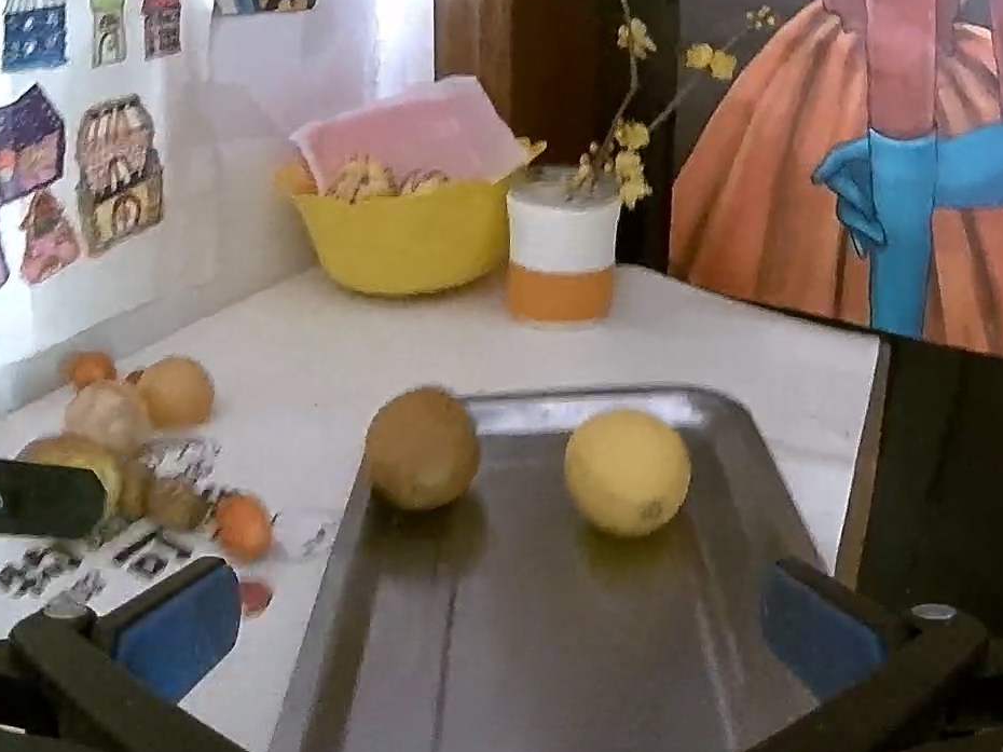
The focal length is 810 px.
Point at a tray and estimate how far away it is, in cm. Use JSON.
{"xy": [481, 642], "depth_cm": 30.8}
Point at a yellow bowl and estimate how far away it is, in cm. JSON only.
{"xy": [392, 247], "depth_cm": 59.7}
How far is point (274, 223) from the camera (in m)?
0.68
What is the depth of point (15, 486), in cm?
17.3
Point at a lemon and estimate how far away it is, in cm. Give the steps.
Pixel: (626, 462)
Edges: (593, 418), (664, 524)
Apparent size = √((664 - 593)² + (524 - 418)²) = 128 px
True size ≈ 5.7 cm
Depth = focal length × true size / apparent size = 810 × 5.7 / 128 = 36.1 cm
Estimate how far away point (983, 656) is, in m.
0.07
